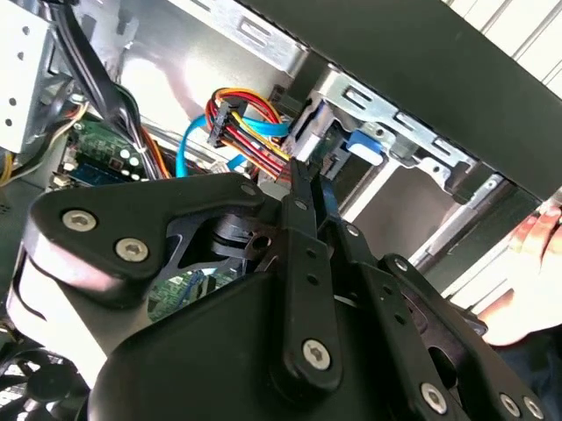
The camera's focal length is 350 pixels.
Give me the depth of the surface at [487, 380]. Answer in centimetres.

Around 8.3 centimetres.

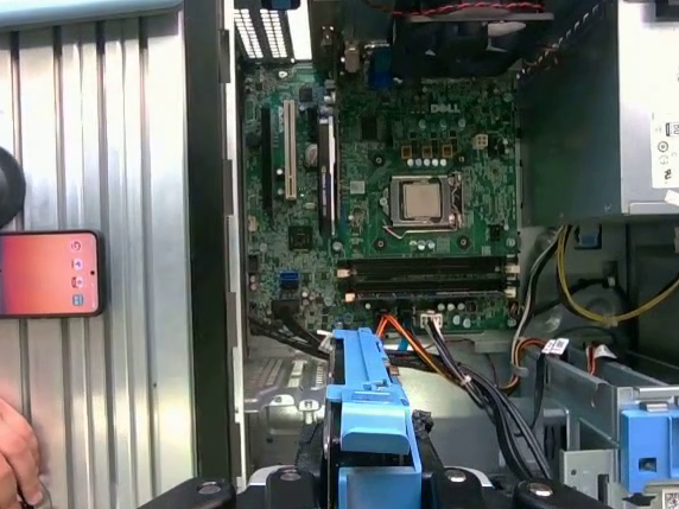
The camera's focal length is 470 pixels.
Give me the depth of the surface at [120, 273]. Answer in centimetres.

Around 43.4 centimetres.

